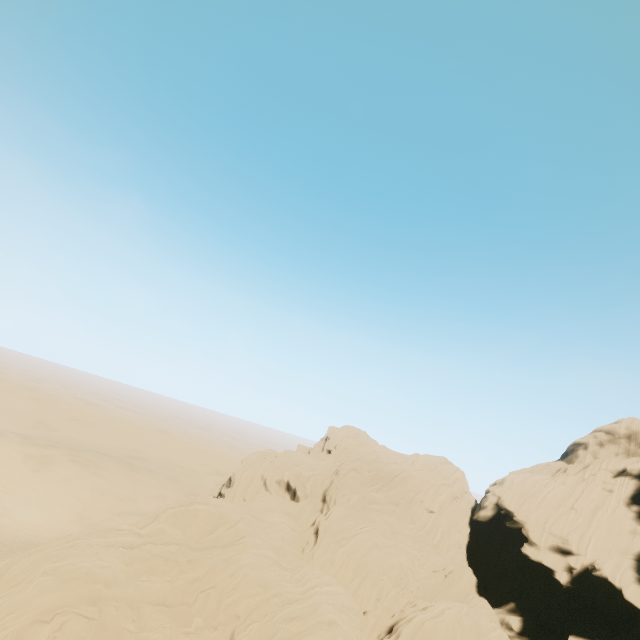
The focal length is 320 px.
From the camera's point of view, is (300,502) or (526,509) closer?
(526,509)

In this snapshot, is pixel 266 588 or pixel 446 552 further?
pixel 446 552

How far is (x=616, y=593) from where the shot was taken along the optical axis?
28.8m

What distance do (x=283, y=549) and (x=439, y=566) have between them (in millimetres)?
19785

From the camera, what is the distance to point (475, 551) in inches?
1743

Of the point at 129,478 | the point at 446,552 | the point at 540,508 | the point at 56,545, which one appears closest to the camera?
the point at 56,545

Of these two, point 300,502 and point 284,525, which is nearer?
point 284,525

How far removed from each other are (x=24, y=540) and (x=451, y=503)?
56.8m

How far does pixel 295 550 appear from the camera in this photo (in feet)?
127

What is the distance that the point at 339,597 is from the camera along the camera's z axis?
30984 mm

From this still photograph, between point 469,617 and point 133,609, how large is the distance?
30865 mm

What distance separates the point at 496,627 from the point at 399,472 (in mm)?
19095

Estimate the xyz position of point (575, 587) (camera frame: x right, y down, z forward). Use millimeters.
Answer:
(25525, 26724, 31969)

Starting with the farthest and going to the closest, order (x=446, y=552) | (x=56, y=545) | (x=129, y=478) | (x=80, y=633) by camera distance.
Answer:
(x=129, y=478) → (x=446, y=552) → (x=56, y=545) → (x=80, y=633)

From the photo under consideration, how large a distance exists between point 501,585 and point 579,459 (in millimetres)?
19977

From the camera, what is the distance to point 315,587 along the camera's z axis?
31031 millimetres

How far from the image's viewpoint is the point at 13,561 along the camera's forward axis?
27422 millimetres

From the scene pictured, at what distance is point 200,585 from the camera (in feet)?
95.9

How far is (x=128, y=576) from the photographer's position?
27.5m

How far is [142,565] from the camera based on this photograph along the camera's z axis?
28.7m

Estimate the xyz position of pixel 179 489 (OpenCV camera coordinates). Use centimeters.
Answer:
(-3493, 4214, 7956)

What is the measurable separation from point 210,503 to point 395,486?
1043 inches

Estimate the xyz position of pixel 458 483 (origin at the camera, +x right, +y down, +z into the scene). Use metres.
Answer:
(21.37, 25.23, 49.38)
